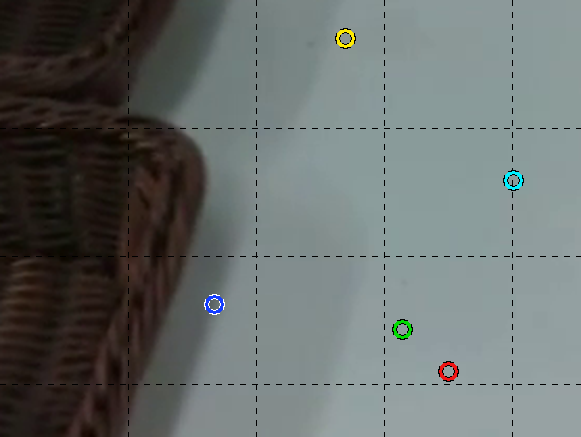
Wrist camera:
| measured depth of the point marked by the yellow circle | 22.2 inches. |
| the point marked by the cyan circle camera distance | 19.8 inches. |
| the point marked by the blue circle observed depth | 18.8 inches. |
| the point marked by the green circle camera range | 18.2 inches. |
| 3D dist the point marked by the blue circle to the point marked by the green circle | 2.8 inches. |
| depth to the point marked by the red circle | 17.7 inches. |
